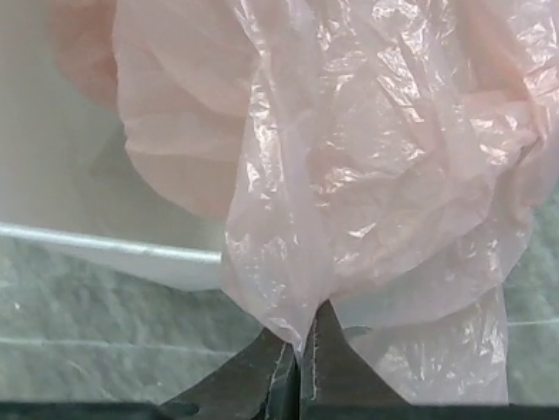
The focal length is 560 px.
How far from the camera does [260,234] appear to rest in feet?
0.409

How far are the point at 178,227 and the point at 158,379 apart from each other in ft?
0.352

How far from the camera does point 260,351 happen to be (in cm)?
10.4

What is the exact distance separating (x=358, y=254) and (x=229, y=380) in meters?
0.062

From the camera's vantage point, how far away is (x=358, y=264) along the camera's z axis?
0.464ft

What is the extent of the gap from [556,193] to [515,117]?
374 mm

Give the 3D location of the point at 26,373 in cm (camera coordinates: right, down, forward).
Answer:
(-16.8, 11.0, 38.0)

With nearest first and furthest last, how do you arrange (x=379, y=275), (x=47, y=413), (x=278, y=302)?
(x=47, y=413)
(x=278, y=302)
(x=379, y=275)

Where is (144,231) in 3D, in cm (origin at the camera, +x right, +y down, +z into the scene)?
(-8.8, 1.5, 37.6)

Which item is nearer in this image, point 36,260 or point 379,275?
point 379,275

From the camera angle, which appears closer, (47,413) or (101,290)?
(47,413)

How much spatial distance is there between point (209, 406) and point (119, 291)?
34.3 cm

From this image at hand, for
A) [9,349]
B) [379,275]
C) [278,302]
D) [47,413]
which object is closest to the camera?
[47,413]

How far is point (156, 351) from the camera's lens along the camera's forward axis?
1.302 ft

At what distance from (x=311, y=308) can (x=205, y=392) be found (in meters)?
0.048

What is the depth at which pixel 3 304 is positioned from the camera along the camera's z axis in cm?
38.9

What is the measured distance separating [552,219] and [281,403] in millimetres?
466

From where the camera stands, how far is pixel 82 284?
400 mm

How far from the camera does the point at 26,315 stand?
0.389 metres

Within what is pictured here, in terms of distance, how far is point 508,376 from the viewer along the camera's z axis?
1.426 ft

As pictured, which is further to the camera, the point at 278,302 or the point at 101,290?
the point at 101,290

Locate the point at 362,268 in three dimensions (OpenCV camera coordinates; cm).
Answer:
(2.1, 1.5, 14.2)

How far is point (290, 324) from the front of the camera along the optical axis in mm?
118
